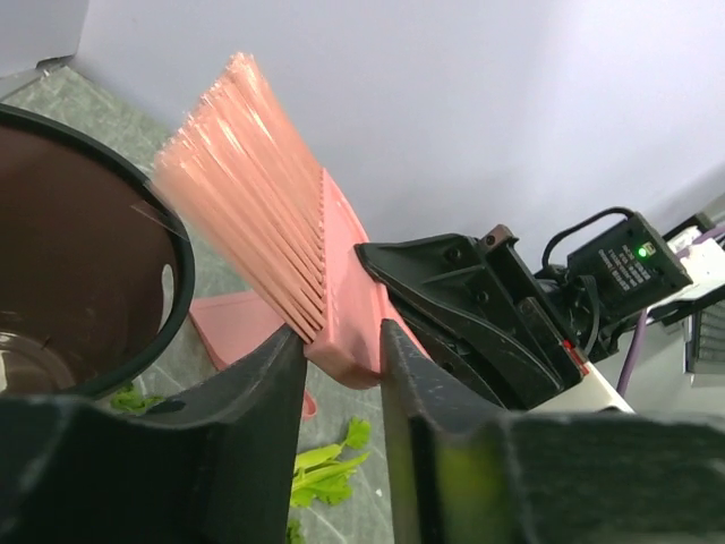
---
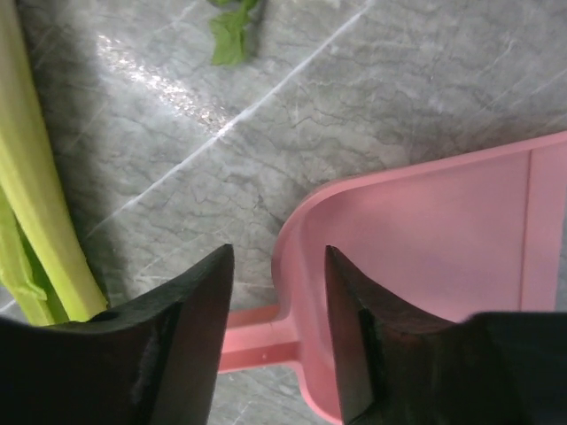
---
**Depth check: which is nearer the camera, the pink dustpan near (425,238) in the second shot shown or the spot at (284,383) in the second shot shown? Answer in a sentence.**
It looks like the pink dustpan near (425,238) in the second shot shown is nearer.

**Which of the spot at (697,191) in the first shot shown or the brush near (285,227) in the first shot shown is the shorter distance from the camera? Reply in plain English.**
The brush near (285,227) in the first shot shown, by the look of it.

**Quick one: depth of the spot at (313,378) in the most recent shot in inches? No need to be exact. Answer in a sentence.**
I'd say 7 in.

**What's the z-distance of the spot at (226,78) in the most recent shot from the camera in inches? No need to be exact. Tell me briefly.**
6 in or so.

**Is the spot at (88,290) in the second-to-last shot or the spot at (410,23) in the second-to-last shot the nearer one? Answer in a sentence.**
The closer one is the spot at (88,290) in the second-to-last shot.

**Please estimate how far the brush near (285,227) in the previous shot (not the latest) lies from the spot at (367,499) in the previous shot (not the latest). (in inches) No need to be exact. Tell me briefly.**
Somewhere around 20 in.

